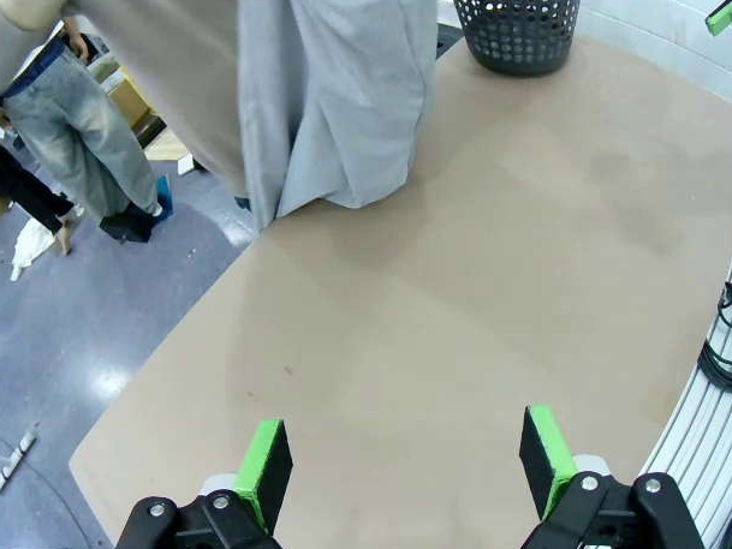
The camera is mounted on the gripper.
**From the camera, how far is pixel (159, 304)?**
The estimated depth of pixel (159, 304) from the camera is 1.684 m.

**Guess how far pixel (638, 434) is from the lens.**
Pixel (638, 434) has a depth from the camera of 0.385 m.

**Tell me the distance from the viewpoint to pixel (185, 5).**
The range from the camera to pixel (185, 5) is 0.438 m.

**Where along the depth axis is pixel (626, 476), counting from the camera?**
The camera sees pixel (626, 476) at a depth of 0.368 m.

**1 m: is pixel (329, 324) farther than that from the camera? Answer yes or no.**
no

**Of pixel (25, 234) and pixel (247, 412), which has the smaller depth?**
Of pixel (247, 412) and pixel (25, 234), the one nearer the lens is pixel (247, 412).

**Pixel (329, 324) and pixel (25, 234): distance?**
The Euclidean distance from pixel (329, 324) to pixel (25, 234) measures 2.641 m.

